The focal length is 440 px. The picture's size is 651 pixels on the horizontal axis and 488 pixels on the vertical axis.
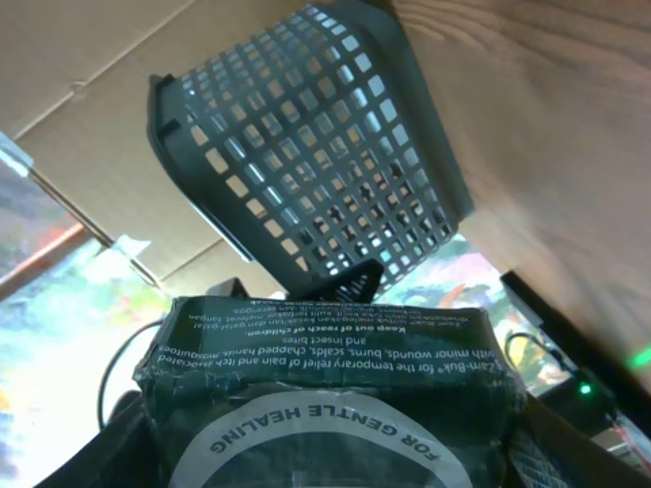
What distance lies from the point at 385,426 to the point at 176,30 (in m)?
0.825

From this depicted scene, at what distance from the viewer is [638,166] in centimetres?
24.8

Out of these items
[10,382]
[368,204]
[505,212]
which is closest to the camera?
[505,212]

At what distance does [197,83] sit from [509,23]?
1.255ft

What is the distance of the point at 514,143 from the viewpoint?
0.375 meters

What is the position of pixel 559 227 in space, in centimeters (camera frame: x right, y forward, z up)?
(20.9, 39.9, 1.5)

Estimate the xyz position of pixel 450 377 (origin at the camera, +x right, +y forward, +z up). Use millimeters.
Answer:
(20, 72, -22)

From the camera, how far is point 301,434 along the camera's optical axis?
0.242 ft

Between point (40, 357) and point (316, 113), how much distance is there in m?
1.185

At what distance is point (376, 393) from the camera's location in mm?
71

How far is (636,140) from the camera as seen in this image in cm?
23.5

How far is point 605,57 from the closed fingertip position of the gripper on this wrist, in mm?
226

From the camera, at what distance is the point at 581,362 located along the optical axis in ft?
1.714

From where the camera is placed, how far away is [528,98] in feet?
1.020

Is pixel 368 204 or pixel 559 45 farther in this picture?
pixel 368 204

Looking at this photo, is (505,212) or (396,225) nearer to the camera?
(505,212)

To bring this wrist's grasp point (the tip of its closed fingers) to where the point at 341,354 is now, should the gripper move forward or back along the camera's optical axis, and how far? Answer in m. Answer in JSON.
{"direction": "back", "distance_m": 0.019}

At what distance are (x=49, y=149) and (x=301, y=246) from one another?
0.573 metres

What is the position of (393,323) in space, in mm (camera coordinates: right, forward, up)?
(12, 81, -15)

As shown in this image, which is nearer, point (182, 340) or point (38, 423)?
point (182, 340)

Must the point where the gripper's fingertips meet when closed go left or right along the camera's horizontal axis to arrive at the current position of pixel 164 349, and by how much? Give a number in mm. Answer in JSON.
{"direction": "left", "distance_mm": 25}

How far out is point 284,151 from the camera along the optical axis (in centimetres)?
48.2

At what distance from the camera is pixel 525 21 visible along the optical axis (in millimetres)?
260

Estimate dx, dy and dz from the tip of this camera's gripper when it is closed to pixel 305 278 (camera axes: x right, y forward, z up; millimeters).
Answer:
(-22, 480, -11)

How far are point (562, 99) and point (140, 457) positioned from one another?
0.299 metres

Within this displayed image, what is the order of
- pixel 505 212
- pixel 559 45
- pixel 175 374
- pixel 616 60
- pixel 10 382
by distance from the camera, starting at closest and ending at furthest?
pixel 175 374 → pixel 616 60 → pixel 559 45 → pixel 505 212 → pixel 10 382
